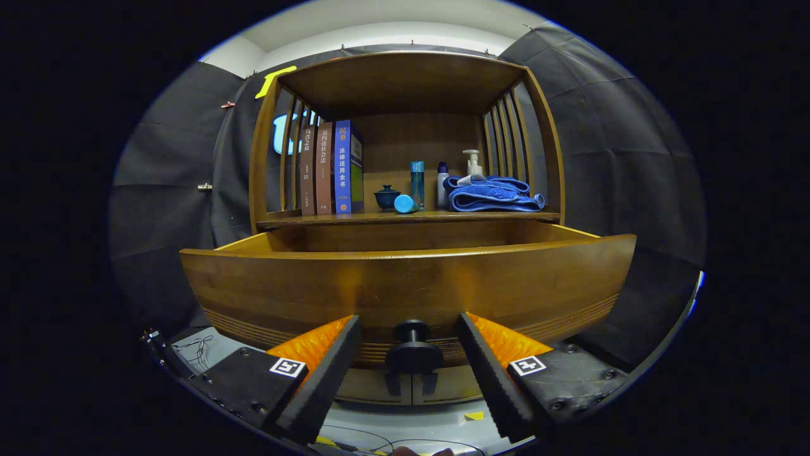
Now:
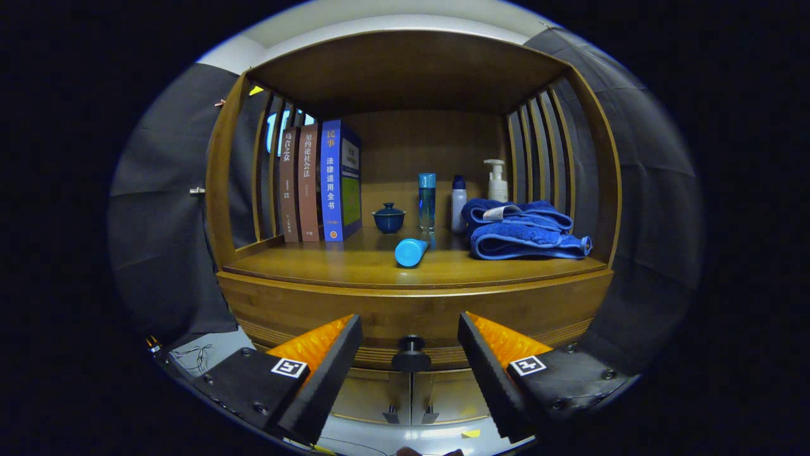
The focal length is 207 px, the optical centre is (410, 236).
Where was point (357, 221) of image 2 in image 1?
[360, 202]
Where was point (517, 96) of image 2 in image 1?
[489, 98]
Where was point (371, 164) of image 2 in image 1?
[371, 157]
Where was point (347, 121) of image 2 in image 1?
[354, 121]
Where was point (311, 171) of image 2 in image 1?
[327, 158]
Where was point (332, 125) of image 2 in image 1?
[343, 123]
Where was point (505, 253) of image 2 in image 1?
[474, 206]
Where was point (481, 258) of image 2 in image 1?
[457, 210]
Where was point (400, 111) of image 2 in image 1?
[395, 114]
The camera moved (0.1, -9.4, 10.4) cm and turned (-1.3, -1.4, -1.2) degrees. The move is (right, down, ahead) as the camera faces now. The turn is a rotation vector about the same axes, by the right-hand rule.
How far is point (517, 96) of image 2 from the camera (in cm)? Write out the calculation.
Same point in image 1: (489, 98)
Lens distortion: too large to triangulate
Depth: about 34.0 cm
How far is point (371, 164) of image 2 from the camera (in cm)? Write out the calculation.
Same point in image 1: (371, 157)
Lens distortion: too large to triangulate
Depth: about 53.1 cm
